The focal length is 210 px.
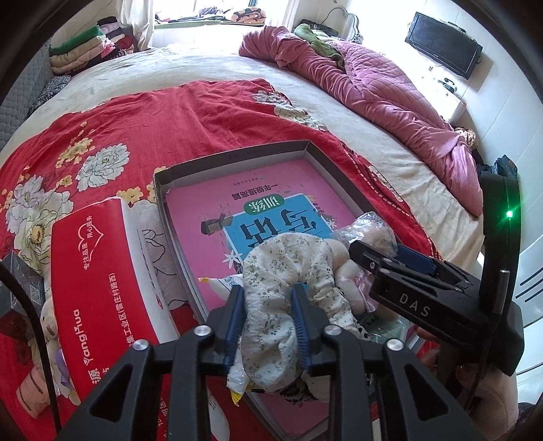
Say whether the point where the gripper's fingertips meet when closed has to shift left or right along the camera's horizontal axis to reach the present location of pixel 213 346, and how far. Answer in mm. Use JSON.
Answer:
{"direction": "left", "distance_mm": 22}

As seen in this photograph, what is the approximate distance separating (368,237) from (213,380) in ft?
0.634

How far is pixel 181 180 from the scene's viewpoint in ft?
0.727

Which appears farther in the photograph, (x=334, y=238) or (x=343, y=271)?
(x=334, y=238)

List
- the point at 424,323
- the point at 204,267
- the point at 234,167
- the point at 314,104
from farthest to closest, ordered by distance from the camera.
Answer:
the point at 314,104, the point at 234,167, the point at 204,267, the point at 424,323

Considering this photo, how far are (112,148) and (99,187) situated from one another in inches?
3.86

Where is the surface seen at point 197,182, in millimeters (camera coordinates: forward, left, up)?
(232, 86, 65)

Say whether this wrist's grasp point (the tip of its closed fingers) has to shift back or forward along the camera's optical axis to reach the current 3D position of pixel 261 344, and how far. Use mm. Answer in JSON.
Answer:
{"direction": "back", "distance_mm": 35}

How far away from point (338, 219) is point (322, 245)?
12.7 cm

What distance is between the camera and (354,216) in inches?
10.25

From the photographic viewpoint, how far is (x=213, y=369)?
65mm

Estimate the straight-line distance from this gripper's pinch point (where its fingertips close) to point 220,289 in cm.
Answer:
3.6

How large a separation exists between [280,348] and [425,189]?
1.583ft

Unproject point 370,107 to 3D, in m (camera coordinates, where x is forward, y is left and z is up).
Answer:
(0.485, -0.306, 0.393)

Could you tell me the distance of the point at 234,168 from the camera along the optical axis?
9.93 inches

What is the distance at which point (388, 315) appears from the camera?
0.471ft

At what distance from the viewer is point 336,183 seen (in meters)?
0.272

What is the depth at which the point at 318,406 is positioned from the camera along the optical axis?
0.136 meters

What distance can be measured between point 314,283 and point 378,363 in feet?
0.211

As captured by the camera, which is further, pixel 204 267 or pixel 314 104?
pixel 314 104

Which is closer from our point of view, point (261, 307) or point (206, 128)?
point (261, 307)

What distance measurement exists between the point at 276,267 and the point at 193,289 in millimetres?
85

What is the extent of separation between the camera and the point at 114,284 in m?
0.091

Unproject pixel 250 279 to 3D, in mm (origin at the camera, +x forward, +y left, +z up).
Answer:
(118, 11, -24)

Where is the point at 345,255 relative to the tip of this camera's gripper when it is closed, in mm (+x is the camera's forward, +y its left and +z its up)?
(47, -68, 19)

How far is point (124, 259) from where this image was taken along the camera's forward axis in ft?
0.332

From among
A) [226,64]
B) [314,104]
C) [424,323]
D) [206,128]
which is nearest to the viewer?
[424,323]
